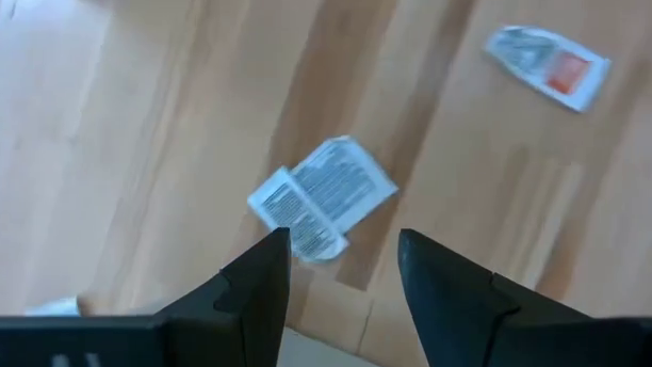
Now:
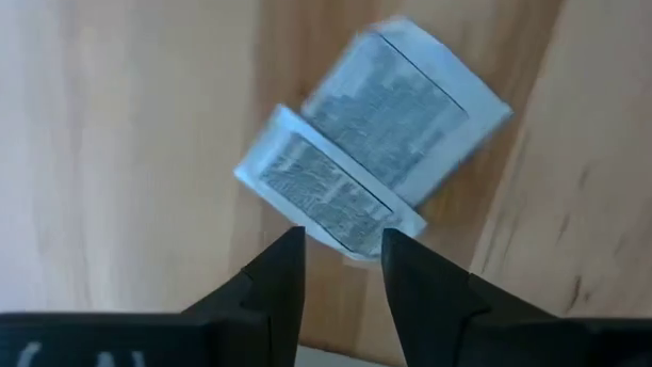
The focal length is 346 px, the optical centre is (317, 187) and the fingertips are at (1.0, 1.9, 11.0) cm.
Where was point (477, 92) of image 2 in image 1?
[381, 176]
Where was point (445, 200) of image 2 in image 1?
[361, 232]
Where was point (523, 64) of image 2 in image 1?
[405, 166]
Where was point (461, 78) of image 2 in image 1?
[373, 169]
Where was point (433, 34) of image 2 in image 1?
[361, 145]
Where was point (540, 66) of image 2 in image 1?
[413, 167]
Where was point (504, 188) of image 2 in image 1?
[392, 229]
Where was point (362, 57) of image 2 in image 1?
[326, 149]
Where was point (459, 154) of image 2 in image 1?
[370, 207]
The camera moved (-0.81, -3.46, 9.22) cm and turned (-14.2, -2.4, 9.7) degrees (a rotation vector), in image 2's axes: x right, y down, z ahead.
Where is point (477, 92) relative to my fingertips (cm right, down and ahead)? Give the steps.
Match in image 1: (381, 176)
Lens distortion: small
With the camera's turn undone = (381, 176) rotated by (14.2, 2.4, -9.7) degrees = (389, 75)
Disparity in x = 389 - 477 = -88 px
Pixels from centre = 389 - 317 = 72 px
Depth = (focal length * move right - pixels from centre * move ahead) / disparity = (346 * (-0.81) - 72 * 9.22) / (-88) = (-280.26 - 663.84) / (-88) = -944.1 / (-88) = 10.7 cm
Right of the camera = (x - centre x) * depth / focal length = (477 - 317) * 10.7 / 346 = 4.9 cm
Down from the camera = (y - centre y) * depth / focal length = (92 - 187) * 10.7 / 346 = -2.9 cm
Offset = (right, down, depth) - fingertips = (4.9, -2.9, 10.7) - (1.0, 1.9, 11.0) = (3.9, -4.8, -0.3) cm
Is that point where the fingertips would close? no
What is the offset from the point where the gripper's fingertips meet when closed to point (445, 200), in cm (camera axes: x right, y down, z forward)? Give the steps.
Match in image 1: (361, 232)
Lens distortion: small
With the camera's turn undone = (361, 232) rotated by (14.2, 2.4, -9.7) degrees = (376, 137)
Disparity in x = 376 - 445 = -69 px
Pixels from centre = 376 - 317 = 59 px
Depth = (focal length * move right - pixels from centre * move ahead) / disparity = (346 * (-0.81) - 59 * 9.22) / (-69) = (-280.26 - 543.98) / (-69) = -824.24 / (-69) = 11.9 cm
Right of the camera = (x - centre x) * depth / focal length = (445 - 317) * 11.9 / 346 = 4.4 cm
Down from the camera = (y - centre y) * depth / focal length = (200 - 187) * 11.9 / 346 = 0.4 cm
Offset = (right, down, depth) - fingertips = (4.4, 0.4, 11.9) - (1.0, 1.9, 11.0) = (3.4, -1.5, 0.9) cm
Is that point where the fingertips would close? maybe
